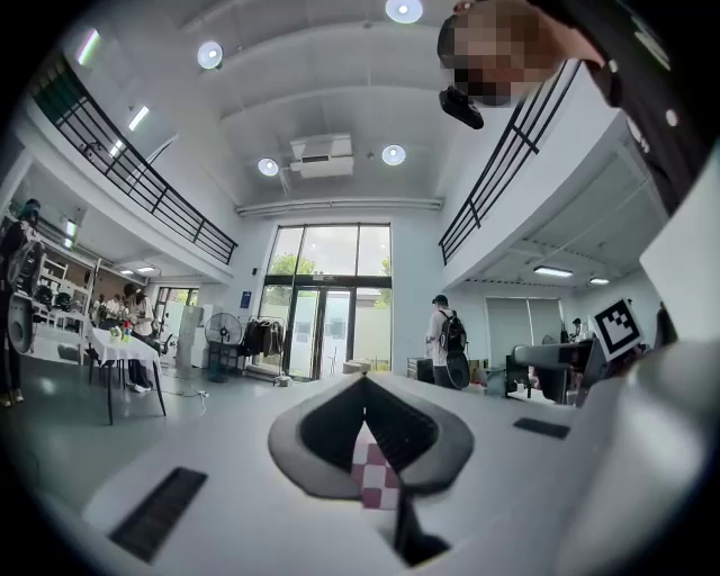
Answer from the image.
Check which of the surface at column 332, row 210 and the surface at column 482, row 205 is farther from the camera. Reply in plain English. My answer is the surface at column 332, row 210.
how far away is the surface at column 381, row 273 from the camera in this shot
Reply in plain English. Its depth is about 4.31 m.
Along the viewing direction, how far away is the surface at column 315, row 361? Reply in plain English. 3.79 m, roughly.
